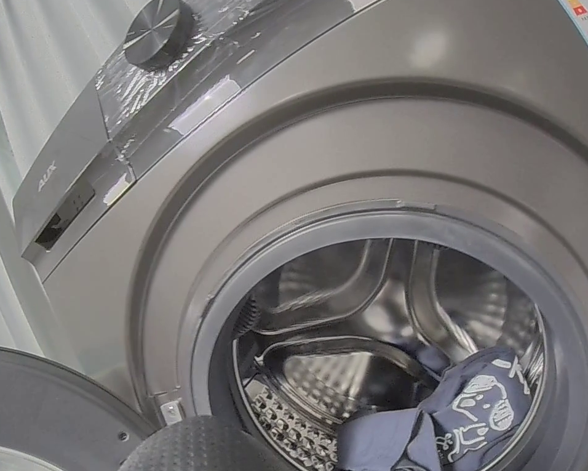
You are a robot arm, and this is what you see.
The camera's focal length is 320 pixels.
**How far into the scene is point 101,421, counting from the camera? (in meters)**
0.216

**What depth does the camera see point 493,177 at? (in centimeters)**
18.2

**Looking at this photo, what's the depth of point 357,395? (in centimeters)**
53.9

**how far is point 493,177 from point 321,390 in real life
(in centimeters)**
49.4

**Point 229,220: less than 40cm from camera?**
yes

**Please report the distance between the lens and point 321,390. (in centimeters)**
55.3

